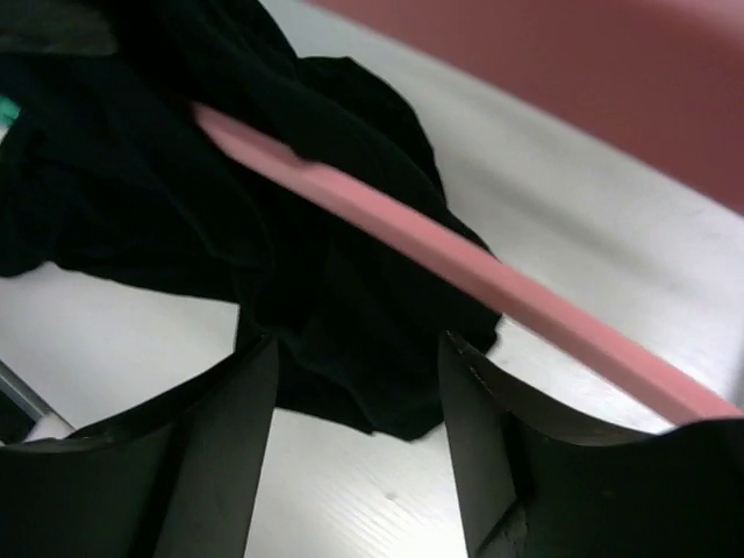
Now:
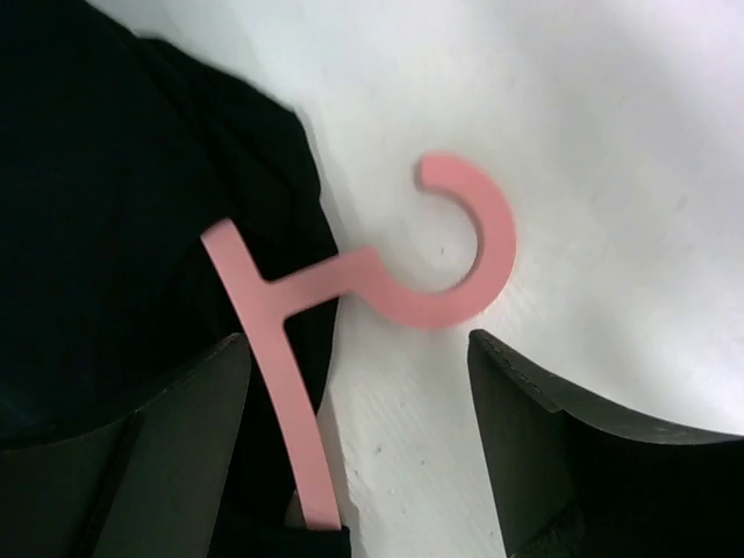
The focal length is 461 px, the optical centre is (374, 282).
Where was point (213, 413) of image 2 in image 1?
on the gripper
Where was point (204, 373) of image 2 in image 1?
on the gripper
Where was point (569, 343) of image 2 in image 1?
[579, 143]
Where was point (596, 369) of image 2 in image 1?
[601, 150]
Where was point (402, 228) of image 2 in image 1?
[455, 125]
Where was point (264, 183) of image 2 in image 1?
[371, 126]
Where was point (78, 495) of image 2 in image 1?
on the gripper
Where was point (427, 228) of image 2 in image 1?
[469, 120]
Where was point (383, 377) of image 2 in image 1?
[481, 208]
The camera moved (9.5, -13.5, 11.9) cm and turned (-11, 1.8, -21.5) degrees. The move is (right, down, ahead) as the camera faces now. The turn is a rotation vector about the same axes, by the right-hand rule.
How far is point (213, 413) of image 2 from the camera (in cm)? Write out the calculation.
Match in image 1: it moves with the camera, so can't triangulate
Depth ≈ 11.5 cm
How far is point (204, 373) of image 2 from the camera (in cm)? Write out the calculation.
Match in image 1: it moves with the camera, so can't triangulate
Depth ≈ 11.0 cm
